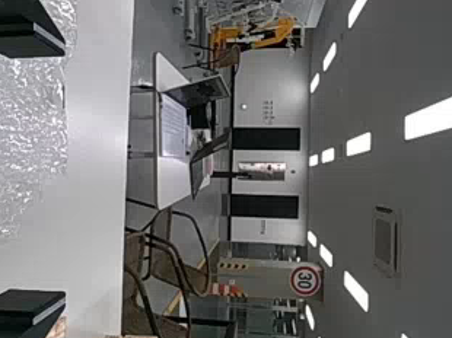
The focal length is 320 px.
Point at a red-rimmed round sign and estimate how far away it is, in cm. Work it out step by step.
Position in the image: (305, 278)
Opposite edges: (290, 281), (321, 281)
Size in pixels = 321 − 290 = 31 px
Physical size ≈ 44.9 cm
Depth = focal length × physical size / size in pixels = 320 × 44.9 / 31 = 463.5 cm
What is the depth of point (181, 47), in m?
4.091
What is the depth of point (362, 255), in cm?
452.2
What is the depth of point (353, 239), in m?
4.892
